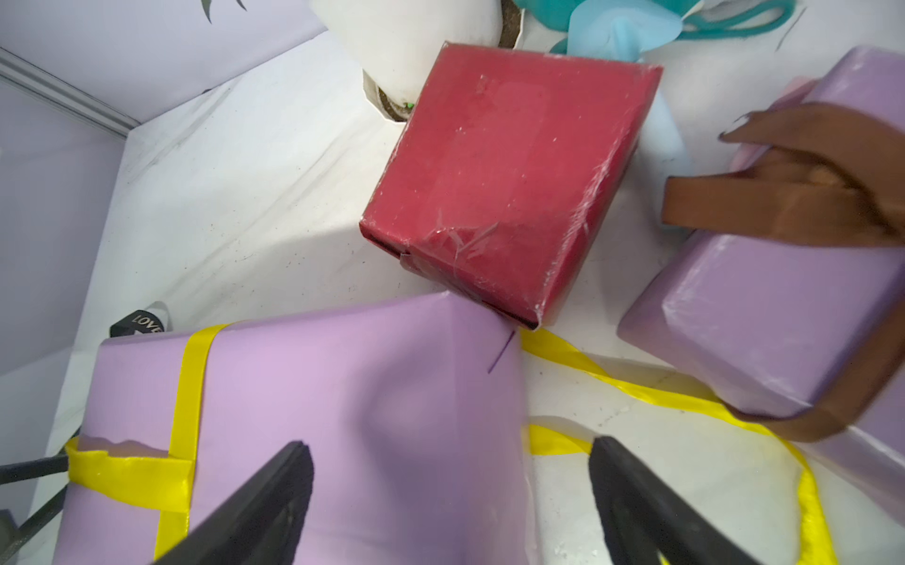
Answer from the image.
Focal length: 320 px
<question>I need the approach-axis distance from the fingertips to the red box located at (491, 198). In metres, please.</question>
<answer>The red box located at (491, 198) is 0.114 metres ahead.</answer>
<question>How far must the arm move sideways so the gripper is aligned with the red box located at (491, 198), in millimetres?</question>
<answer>24 millimetres right, approximately.</answer>
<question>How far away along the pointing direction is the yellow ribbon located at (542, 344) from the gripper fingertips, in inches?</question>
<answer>Something like 4.6 inches.</answer>
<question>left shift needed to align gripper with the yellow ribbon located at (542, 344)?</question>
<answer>No</answer>
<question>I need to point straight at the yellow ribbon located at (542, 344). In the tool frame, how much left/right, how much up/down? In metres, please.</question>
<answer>To line the gripper up with the yellow ribbon located at (542, 344) in its own frame, it should move 0.065 metres right and 0.051 metres down.</answer>
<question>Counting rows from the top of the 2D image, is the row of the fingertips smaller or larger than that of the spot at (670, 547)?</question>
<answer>The row number is smaller for the fingertips.</answer>
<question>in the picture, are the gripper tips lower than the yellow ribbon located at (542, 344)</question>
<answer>Yes.</answer>
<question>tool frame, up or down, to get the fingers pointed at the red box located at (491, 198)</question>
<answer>To aim directly at the red box located at (491, 198), the end effector must shift, in its own frame, up.</answer>
